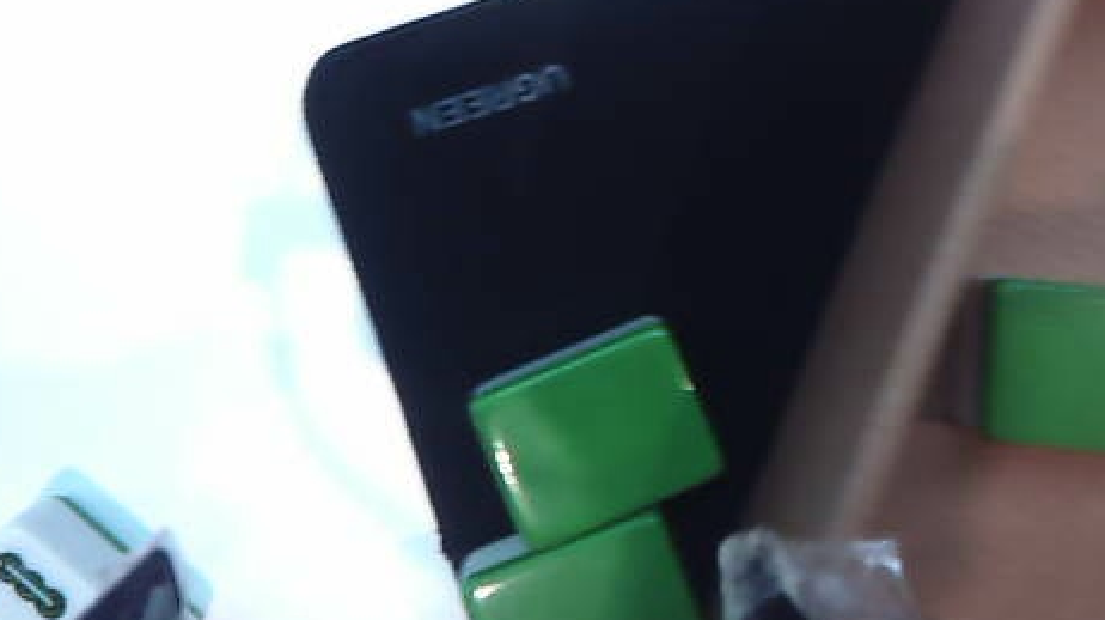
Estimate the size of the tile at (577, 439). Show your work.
True size ≈ 4.4 cm
Opposite edges: (493, 474), (694, 391)
Size in the image = sqrt((694 - 493)^2 + (474 - 391)^2) = 217 px
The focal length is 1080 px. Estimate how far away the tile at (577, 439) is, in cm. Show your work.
Depth = focal length * true size / size in the image = 1080 * 4.4 / 217 = 21.9 cm
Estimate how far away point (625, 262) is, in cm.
24.0
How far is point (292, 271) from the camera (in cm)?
24.3
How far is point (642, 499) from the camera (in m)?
0.216
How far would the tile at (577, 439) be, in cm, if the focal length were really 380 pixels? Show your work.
Depth = focal length * true size / size in the image = 380 * 4.4 / 217 = 7.7 cm
